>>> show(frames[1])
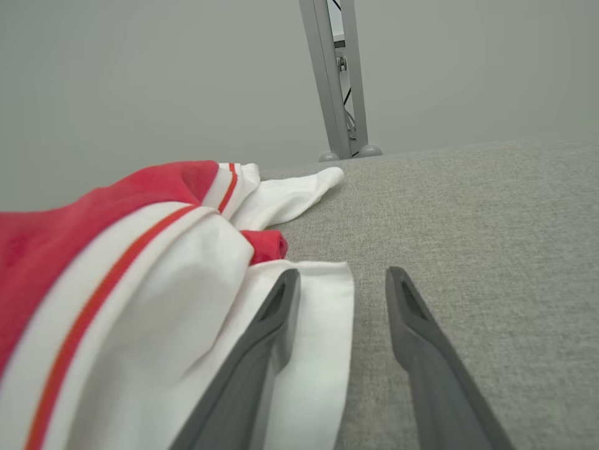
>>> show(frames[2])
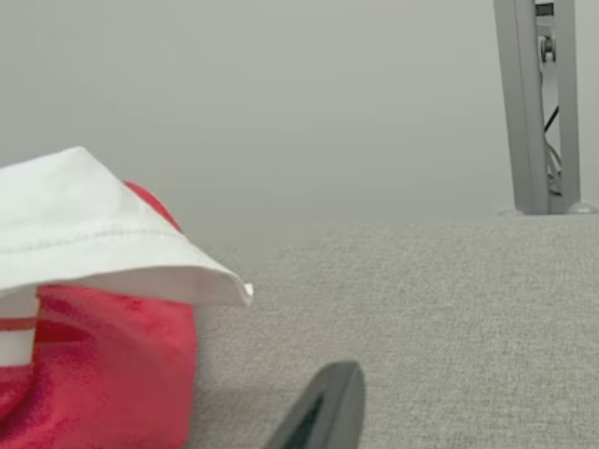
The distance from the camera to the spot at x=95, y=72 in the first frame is 50 cm.
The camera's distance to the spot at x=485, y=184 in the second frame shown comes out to 69 cm.
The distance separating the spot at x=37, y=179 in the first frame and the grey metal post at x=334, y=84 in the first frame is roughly 62 cm.
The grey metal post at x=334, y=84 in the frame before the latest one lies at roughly 45 cm from the camera.
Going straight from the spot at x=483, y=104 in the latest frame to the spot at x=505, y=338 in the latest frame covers 40 cm.
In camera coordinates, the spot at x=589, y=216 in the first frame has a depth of 15 cm.
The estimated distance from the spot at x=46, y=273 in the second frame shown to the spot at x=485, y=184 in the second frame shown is 53 cm.
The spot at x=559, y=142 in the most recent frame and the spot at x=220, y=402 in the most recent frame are 47 cm apart.
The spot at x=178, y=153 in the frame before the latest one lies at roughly 57 cm from the camera.
